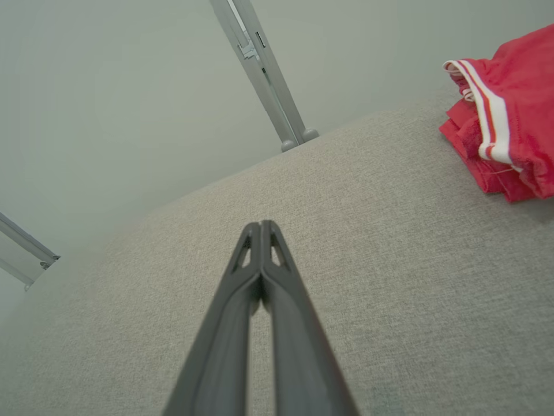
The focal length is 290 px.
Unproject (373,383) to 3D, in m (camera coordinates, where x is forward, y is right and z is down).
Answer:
(0.170, 0.056, 0.103)

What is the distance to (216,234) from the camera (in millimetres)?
337

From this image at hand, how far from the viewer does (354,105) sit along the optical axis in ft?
2.229

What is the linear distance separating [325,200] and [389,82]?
486 mm

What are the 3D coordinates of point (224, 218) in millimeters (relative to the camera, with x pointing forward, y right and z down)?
(355, -67, 13)

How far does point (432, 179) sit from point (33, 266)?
1204mm

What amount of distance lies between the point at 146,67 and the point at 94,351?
550 mm

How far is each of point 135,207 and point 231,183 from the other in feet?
1.786

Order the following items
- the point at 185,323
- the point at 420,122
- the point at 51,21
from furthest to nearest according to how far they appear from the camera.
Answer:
the point at 51,21 → the point at 420,122 → the point at 185,323

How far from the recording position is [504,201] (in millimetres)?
216

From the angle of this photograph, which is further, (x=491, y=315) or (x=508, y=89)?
(x=508, y=89)

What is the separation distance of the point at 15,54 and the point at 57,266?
46.3 centimetres

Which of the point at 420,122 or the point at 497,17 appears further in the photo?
the point at 497,17

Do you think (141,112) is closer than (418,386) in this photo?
No

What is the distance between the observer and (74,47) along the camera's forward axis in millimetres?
539

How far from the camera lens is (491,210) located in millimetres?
215

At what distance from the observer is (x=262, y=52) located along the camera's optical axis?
0.592 m

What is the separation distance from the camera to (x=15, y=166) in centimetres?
70.1

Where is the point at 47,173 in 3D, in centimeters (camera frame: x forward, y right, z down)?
(72.3, -64.0, -9.6)

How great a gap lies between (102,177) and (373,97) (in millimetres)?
734

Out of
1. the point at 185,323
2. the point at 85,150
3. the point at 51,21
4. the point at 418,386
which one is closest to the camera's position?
the point at 418,386

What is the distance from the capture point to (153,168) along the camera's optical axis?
0.740 m

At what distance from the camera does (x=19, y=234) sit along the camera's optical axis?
87.4 centimetres
